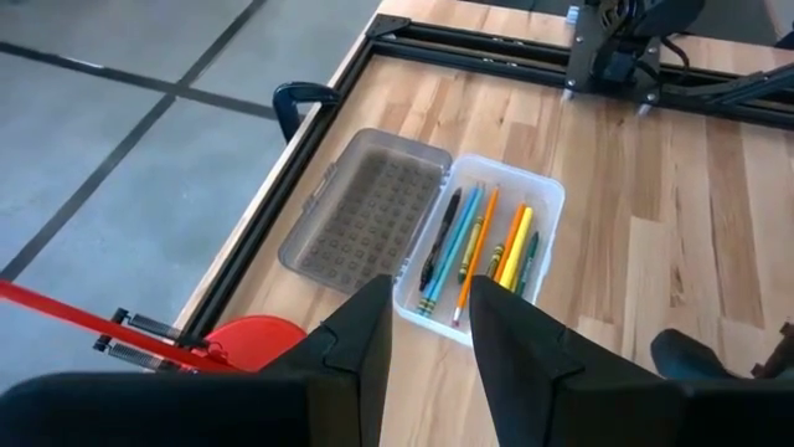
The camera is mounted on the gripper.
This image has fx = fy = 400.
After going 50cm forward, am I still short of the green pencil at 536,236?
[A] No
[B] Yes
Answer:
A
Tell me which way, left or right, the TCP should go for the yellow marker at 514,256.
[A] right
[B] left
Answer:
A
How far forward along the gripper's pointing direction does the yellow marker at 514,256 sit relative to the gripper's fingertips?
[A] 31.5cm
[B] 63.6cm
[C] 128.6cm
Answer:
A
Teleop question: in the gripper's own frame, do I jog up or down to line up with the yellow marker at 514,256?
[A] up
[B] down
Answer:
B
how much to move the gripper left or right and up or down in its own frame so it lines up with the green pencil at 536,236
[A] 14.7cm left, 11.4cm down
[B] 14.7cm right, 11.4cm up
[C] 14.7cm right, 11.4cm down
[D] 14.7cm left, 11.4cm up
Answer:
C
